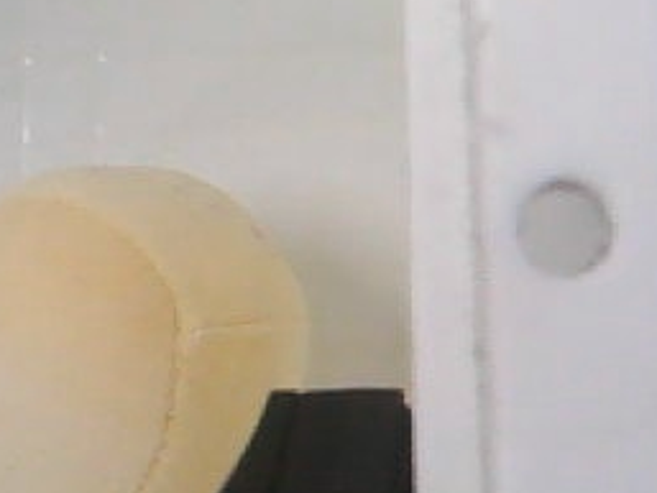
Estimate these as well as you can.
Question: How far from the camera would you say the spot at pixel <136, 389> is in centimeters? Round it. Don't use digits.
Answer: twenty-four centimetres

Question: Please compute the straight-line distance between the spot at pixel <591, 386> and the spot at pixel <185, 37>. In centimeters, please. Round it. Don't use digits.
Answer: twenty-five centimetres

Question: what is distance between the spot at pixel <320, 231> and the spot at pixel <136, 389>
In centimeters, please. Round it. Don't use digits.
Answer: eight centimetres

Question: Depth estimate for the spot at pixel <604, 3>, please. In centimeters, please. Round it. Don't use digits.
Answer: nine centimetres

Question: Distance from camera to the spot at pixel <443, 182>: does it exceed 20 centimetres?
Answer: no

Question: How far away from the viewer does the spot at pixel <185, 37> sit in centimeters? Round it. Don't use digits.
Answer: thirty-two centimetres

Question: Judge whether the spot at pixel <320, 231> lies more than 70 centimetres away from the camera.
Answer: no

